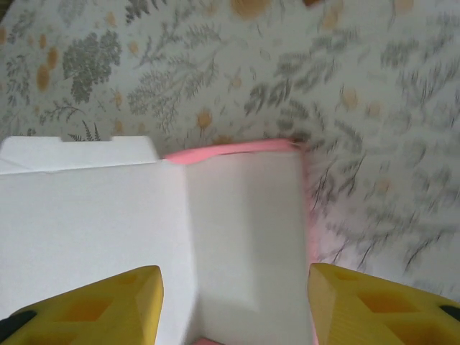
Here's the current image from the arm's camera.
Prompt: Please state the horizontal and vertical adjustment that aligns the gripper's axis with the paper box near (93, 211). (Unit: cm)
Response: Left: 11.1 cm and down: 5.1 cm.

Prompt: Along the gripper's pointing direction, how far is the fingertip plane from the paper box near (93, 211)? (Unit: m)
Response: 0.120 m.

